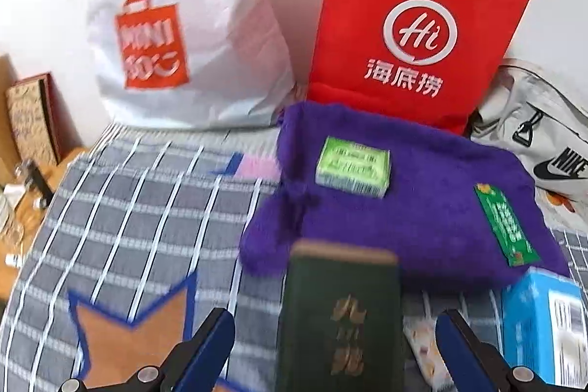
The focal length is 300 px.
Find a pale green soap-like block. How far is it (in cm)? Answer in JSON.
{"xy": [354, 165], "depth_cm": 30.1}
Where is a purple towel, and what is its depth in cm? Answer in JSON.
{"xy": [409, 206], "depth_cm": 32.5}
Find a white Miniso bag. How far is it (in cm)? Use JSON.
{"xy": [183, 39], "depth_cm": 20.2}
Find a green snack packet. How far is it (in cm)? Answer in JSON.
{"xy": [507, 224], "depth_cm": 34.5}
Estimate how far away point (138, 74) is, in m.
0.225
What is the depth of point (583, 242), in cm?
39.0
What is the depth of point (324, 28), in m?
0.284
